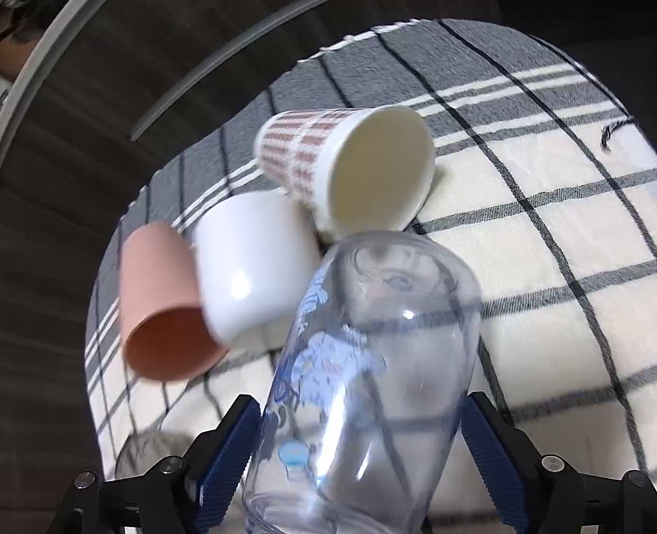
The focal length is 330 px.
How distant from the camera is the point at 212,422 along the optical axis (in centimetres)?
19.6

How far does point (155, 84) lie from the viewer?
2.054ft

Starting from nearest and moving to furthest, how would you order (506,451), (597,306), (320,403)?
(506,451)
(320,403)
(597,306)

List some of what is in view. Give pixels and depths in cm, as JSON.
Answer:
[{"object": "pink cup", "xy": [160, 309], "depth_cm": 15.9}, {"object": "white cup", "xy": [255, 266], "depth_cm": 14.5}, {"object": "checked paper cup", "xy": [351, 171], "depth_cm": 13.9}]

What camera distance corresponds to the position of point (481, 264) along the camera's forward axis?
0.153 meters

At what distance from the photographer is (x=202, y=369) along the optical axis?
0.677 ft

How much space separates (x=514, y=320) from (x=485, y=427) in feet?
0.236

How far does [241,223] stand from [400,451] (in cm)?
11.9

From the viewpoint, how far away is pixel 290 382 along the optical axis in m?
0.102

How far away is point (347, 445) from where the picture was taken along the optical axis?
0.088 meters

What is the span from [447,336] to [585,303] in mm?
85

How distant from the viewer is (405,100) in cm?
21.7

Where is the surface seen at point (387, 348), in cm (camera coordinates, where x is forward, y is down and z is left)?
(9.9, 2.5, -1.8)

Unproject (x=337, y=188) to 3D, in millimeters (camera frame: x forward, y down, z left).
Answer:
(139, -34, -4)

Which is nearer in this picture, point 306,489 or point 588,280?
point 306,489

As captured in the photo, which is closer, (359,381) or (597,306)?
(359,381)

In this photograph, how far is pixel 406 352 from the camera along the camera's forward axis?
99 millimetres

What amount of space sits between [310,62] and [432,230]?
24.2 centimetres
